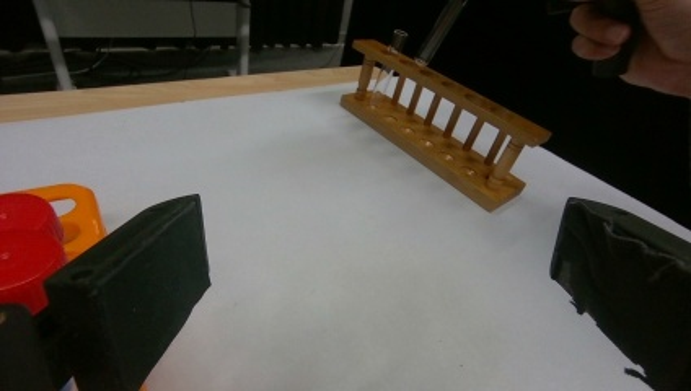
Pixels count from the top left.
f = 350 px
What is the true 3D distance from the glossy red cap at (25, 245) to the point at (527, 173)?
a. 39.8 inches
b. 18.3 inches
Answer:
b.
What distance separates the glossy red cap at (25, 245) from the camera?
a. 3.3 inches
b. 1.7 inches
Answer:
a.
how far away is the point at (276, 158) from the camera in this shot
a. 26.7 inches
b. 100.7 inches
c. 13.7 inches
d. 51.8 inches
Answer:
c.
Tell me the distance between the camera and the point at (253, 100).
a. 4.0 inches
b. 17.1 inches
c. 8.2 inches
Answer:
b.
